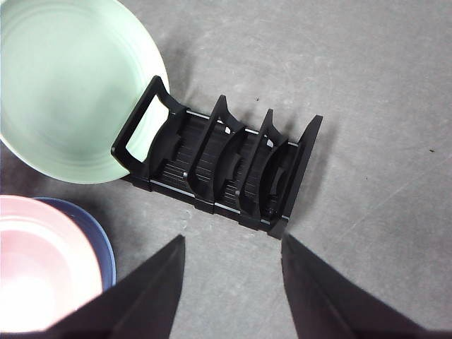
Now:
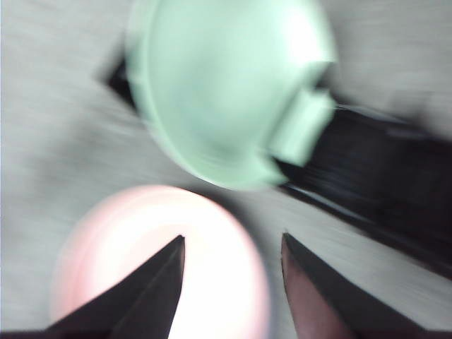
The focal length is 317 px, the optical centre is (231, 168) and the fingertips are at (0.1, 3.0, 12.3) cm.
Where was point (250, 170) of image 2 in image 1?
[108, 167]
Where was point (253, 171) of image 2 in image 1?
[110, 167]
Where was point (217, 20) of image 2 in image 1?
[65, 46]
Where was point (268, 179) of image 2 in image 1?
[124, 173]
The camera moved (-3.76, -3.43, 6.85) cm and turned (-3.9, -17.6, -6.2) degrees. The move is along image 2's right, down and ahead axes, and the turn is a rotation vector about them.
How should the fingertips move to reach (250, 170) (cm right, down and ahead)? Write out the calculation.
In image 1: (108, 167)
Lens distortion: small
With the camera's turn undone = (108, 167) rotated by (3.9, 17.6, 6.2) degrees = (213, 139)
Disparity in x = 213 - 250 = -37 px
Pixels from centre = 213 - 231 = -18 px
Depth = (focal length * move right - pixels from centre * move ahead) / disparity = (317 * (-3.76) - (-18) * 6.85) / (-37) = (-1191.92 - (-123.3)) / (-37) = -1068.62 / (-37) = 28.9 cm
Right of the camera = (x - centre x) * depth / focal length = (250 - 231) * 28.9 / 317 = 1.7 cm
Down from the camera = (y - centre y) * depth / focal length = (170 - 168) * 28.9 / 317 = 0.2 cm
From the fingertips = (right, down, depth) - fingertips = (1.7, 0.2, 28.9) - (0.1, 3.0, 12.3) = (1.6, -2.8, 16.6) cm
If I closed now, would that point be between the fingertips? no
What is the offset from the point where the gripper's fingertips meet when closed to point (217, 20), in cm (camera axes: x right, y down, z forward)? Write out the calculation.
In image 1: (65, 46)
Lens distortion: small
With the camera's turn undone = (65, 46) rotated by (3.9, 17.6, 6.2) degrees = (186, 23)
Disparity in x = 186 - 217 = -31 px
Pixels from centre = 186 - 231 = -45 px
Depth = (focal length * move right - pixels from centre * move ahead) / disparity = (317 * (-3.76) - (-45) * 6.85) / (-31) = (-1191.92 - (-308.25)) / (-31) = -883.67 / (-31) = 28.5 cm
Right of the camera = (x - centre x) * depth / focal length = (217 - 231) * 28.5 / 317 = -1.3 cm
Down from the camera = (y - centre y) * depth / focal length = (20 - 168) * 28.5 / 317 = -13.3 cm
From the fingertips = (right, down, depth) - fingertips = (-1.3, -13.3, 28.5) - (0.1, 3.0, 12.3) = (-1.4, -16.3, 16.2) cm
If I closed now, would that point be between the fingertips? no
